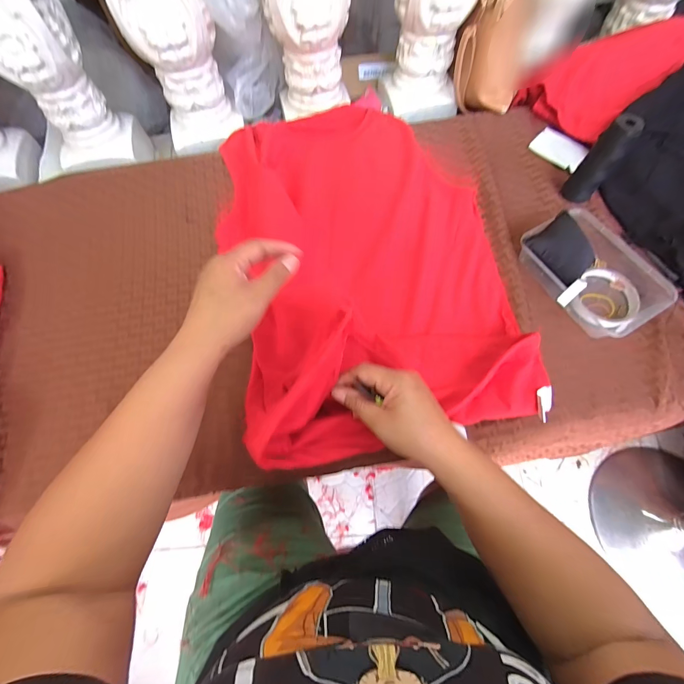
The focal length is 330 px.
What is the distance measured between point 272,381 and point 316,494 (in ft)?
2.25

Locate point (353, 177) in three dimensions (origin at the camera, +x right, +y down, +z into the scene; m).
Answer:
(0.018, -0.251, 0.508)

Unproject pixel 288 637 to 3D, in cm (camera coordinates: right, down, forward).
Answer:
(-4.1, 22.8, 25.7)

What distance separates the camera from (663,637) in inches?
9.67

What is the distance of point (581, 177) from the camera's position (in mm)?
494

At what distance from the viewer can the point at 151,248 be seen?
0.47 meters

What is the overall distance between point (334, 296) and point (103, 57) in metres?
0.80

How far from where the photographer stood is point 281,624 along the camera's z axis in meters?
0.27

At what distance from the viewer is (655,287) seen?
434mm

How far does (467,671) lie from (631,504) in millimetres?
1018

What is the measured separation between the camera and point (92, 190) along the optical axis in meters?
0.52

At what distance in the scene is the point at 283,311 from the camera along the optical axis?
404mm

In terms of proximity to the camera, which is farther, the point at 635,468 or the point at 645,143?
the point at 635,468

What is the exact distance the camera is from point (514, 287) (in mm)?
450

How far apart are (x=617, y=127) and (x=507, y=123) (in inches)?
7.65

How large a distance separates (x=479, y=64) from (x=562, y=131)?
0.589ft

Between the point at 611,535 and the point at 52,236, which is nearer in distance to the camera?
the point at 52,236

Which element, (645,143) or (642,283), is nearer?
(642,283)

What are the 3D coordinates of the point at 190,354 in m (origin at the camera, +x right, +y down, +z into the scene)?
(-0.114, 0.009, 0.251)

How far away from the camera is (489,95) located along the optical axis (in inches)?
23.04

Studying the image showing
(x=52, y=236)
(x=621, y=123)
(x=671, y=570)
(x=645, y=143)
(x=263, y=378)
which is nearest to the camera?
(x=263, y=378)

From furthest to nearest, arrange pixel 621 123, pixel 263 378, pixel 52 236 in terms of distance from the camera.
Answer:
pixel 52 236 → pixel 621 123 → pixel 263 378

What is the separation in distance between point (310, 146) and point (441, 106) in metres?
0.29
